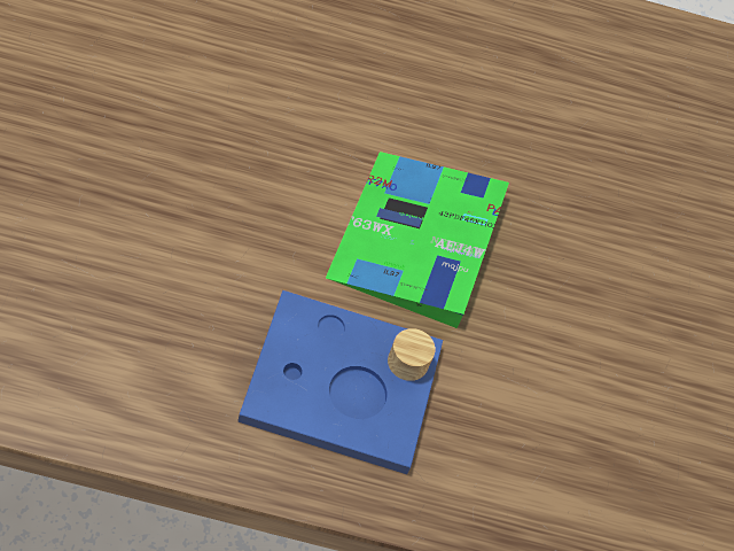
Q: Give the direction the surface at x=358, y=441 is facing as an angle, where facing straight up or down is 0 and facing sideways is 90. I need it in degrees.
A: Around 0 degrees.
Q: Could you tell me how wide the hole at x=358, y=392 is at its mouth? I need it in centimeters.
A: Around 4.0 centimetres.
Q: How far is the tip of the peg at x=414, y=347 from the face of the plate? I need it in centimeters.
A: Around 2.2 centimetres.
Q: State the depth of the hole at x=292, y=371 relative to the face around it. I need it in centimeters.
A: Around 0.7 centimetres.
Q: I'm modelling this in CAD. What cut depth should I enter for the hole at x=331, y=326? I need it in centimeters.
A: Around 0.3 centimetres.
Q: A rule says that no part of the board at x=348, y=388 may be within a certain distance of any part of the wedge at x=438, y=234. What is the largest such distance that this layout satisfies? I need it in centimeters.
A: Around 2.1 centimetres.
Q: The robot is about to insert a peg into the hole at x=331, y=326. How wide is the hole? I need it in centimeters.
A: Around 1.9 centimetres.
